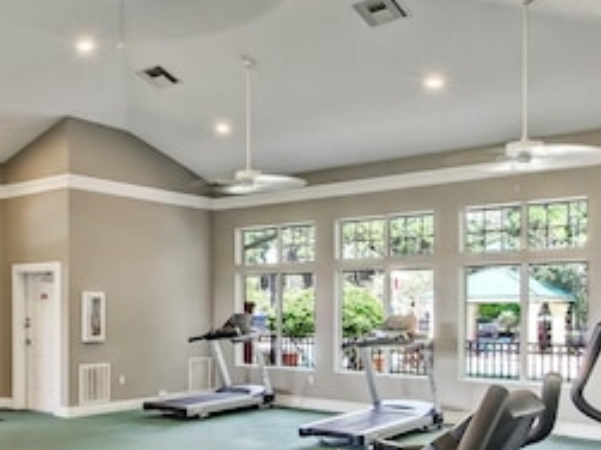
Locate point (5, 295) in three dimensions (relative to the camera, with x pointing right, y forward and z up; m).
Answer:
(-4.07, 9.58, -0.97)

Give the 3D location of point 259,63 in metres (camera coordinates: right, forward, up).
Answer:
(-0.47, 7.84, 1.68)

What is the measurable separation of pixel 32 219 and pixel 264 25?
436cm

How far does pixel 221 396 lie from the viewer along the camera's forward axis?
9.65 m

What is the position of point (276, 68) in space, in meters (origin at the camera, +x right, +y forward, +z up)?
(-0.30, 7.91, 1.64)

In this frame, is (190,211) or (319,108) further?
(190,211)

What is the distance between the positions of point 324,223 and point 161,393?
3334 millimetres

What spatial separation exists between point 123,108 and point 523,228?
507 cm

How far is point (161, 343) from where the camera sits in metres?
10.3

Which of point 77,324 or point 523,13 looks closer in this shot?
point 523,13

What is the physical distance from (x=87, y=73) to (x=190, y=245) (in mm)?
3561

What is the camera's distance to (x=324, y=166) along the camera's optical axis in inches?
418

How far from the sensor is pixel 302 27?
23.3 feet

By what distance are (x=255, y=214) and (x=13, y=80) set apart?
4.36 meters

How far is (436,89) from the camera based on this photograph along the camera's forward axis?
8110 mm

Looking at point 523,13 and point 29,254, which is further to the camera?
point 29,254

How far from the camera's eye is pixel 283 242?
11070 millimetres

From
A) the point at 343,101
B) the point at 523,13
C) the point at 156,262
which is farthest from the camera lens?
the point at 156,262

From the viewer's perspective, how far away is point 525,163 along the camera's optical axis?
21.0ft

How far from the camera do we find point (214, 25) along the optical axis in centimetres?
716

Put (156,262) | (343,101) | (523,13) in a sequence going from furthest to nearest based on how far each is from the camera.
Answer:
(156,262) > (343,101) > (523,13)

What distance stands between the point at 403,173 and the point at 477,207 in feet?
3.44

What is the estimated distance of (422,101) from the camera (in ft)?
27.6
